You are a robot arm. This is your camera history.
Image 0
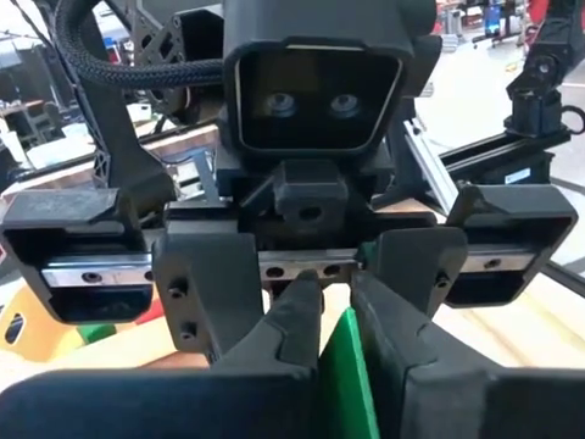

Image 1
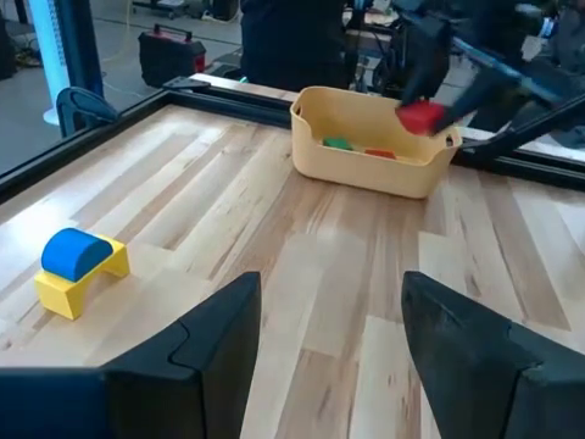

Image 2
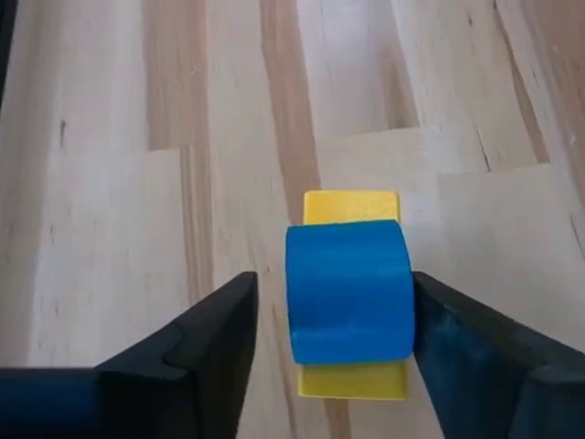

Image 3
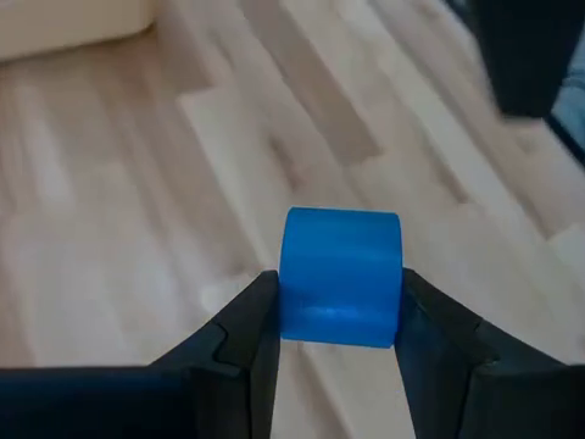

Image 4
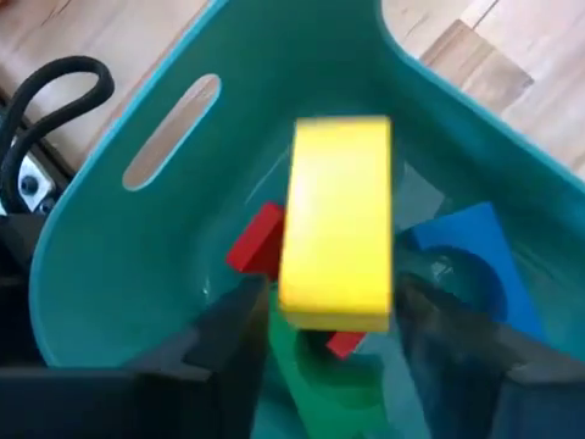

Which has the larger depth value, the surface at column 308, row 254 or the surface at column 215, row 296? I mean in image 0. The surface at column 308, row 254
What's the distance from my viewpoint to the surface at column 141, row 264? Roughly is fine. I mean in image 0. 129 mm
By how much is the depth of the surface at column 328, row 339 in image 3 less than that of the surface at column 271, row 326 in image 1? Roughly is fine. 203 mm
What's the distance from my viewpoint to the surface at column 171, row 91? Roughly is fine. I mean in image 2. 165 mm
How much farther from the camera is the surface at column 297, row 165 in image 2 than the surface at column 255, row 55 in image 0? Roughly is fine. 57 mm
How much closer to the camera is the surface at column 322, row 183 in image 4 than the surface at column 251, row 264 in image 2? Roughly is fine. 22 mm
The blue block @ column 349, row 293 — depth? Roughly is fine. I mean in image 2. 85 mm
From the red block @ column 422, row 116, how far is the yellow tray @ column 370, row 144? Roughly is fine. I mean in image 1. 219 mm
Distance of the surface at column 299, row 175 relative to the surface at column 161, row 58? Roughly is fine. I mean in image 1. 2916 mm
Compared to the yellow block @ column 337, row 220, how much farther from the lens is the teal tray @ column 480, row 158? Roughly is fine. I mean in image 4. 34 mm
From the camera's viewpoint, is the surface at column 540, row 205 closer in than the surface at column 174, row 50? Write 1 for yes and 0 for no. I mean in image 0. 1
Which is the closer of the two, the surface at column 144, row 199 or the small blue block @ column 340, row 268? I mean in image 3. The small blue block @ column 340, row 268
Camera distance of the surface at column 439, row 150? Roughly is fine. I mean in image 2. 147 mm
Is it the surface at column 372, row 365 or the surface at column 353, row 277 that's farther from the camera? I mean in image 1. The surface at column 353, row 277
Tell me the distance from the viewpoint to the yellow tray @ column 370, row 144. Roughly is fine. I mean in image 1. 572 mm
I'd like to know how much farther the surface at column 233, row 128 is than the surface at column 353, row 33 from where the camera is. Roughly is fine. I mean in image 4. 22 mm
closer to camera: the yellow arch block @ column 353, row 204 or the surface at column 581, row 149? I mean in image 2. The yellow arch block @ column 353, row 204
